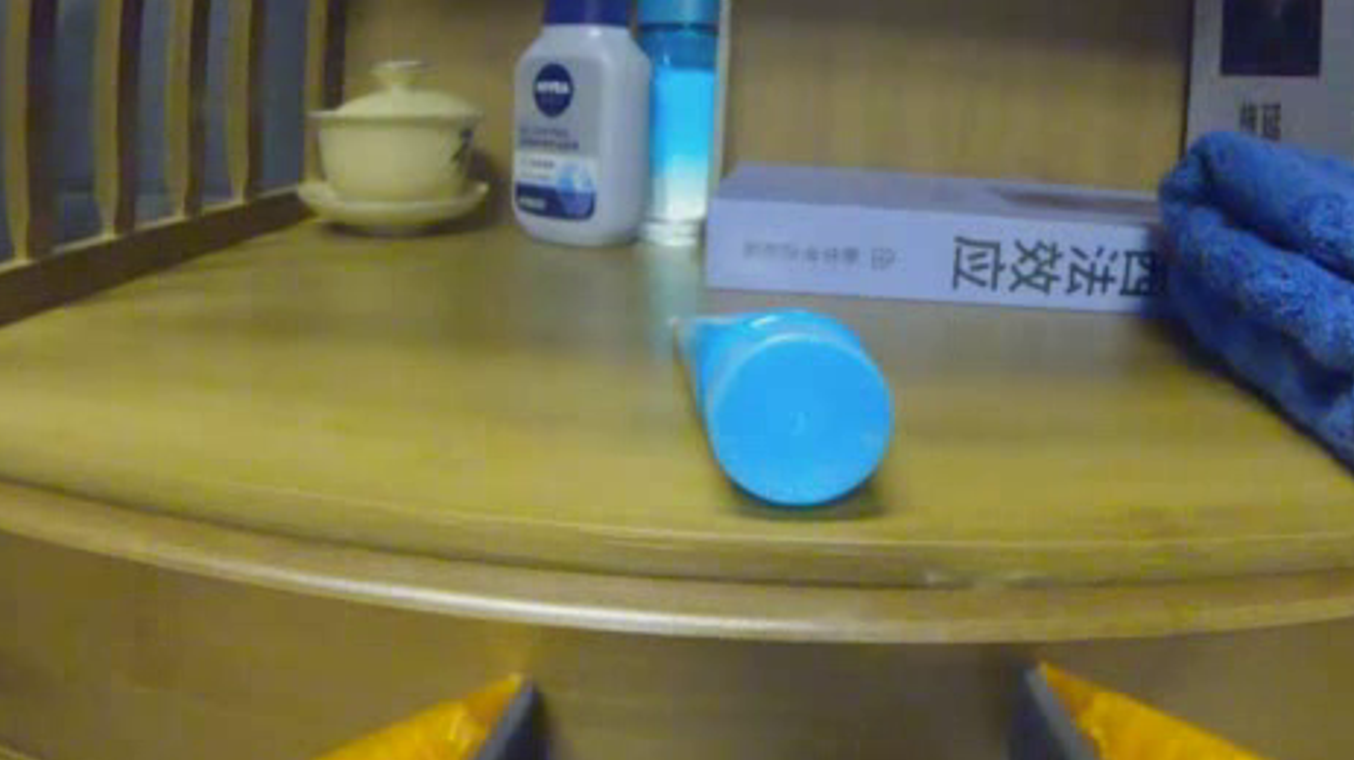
To move the lidded cup to the centre of the picture, should it be slid right or left?

right

If the robot clears objects from left to right in the image, which does it pick first, the blue tube or the lidded cup?

the lidded cup

Would nudging the blue tube leftward in the camera's view give it more room from the white bottle at 583,109?

no

At a constant speed, which of the white bottle at 583,109 or the blue tube would the camera reach later if heading straight for it?

the white bottle

If the camera may only move in a straight line, which of the lidded cup or the blue tube is the longer trip to bump?

the lidded cup

Moving sideways, through which edge could the flat white box at 934,238 leave the frame only after the longer trip: right or left?

left

